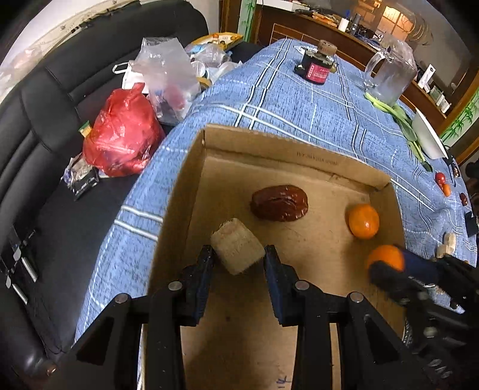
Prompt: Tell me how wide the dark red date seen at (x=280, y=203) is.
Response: Approximately 2.7 cm

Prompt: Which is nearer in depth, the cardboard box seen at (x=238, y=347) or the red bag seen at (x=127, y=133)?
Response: The cardboard box

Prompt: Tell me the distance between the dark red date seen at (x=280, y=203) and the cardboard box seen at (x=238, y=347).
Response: Approximately 11.1 cm

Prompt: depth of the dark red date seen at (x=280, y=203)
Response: Approximately 13.1 cm

